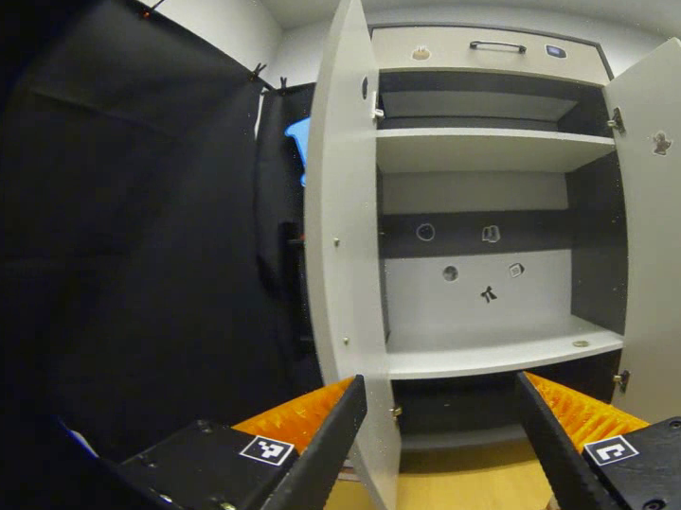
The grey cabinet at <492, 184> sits 65.2 cm from the camera.
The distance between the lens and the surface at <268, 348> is 110.4 cm.
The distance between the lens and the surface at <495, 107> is 56.8 cm.
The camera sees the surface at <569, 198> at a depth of 59.5 cm.
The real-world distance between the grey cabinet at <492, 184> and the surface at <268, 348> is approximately 98.9 cm.
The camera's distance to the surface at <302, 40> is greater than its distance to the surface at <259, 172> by 33.4 cm.
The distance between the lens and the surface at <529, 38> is 38.0 cm.
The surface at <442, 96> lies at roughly 54.1 cm from the camera.
